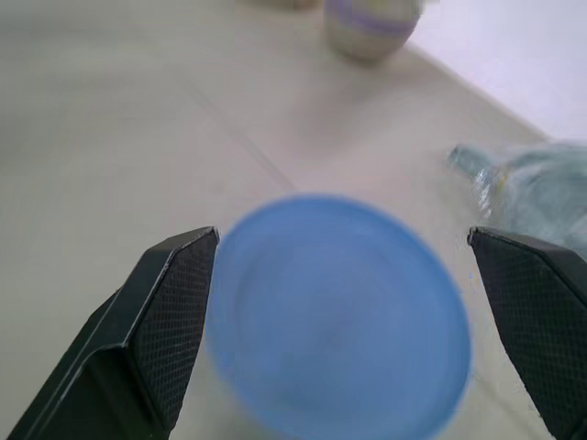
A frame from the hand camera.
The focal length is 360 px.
What distance separates the spot at pixel (255,158) from the camera, in meters?
=> The camera is 0.399 meters from the spot at pixel (255,158).
Find the depth of the spot at pixel (479,243). I need it in meters.
=> Estimated at 0.099 meters.
From the camera's point of view, is the spot at pixel (569,300) or the spot at pixel (261,215) farther away?
=> The spot at pixel (261,215), by depth.
